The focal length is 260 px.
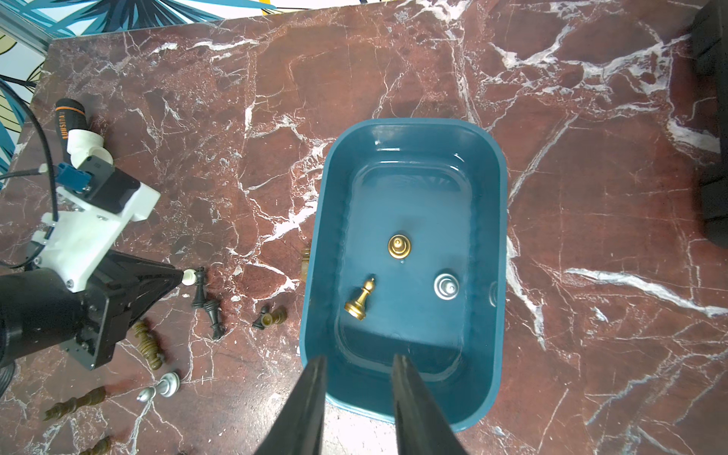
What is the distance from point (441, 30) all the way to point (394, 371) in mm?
381

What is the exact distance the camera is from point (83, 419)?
0.33m

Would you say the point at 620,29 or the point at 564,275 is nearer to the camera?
the point at 564,275

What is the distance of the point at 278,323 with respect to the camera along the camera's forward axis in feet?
0.98

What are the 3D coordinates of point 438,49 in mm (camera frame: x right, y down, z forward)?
(103, -206, 325)

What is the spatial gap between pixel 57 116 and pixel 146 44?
6.79 inches

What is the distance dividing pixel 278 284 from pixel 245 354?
0.279 ft

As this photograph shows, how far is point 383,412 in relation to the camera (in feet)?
0.68

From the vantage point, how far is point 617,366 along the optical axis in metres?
0.23

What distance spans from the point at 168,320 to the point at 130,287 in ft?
0.50

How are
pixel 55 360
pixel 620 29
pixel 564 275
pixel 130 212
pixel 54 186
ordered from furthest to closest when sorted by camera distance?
pixel 55 360 > pixel 620 29 > pixel 564 275 > pixel 130 212 > pixel 54 186

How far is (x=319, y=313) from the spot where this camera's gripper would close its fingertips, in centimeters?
17.1

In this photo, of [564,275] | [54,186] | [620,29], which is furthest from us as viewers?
[620,29]

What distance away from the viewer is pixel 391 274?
285mm

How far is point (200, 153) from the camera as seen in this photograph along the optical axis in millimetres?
372

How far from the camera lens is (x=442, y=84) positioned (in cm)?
31.6

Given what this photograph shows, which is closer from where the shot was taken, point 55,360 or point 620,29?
point 620,29

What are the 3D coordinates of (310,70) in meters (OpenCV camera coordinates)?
(-0.066, -0.201, 0.359)

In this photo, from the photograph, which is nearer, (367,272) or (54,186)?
(54,186)

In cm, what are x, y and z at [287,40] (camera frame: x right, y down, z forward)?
(-10.2, -25.1, 37.6)

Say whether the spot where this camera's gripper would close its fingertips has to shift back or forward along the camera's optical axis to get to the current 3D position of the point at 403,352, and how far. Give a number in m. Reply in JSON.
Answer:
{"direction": "forward", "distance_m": 0.173}

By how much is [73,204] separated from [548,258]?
0.42m

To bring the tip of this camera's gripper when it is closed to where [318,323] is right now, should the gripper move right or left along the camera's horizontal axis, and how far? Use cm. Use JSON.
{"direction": "left", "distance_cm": 3.9}

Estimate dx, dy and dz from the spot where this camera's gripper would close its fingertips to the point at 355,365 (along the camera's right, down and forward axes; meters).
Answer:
(-0.002, 0.088, 0.175)

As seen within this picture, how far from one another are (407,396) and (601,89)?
372mm

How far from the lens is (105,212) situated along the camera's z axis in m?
0.20

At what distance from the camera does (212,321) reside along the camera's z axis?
31.0cm
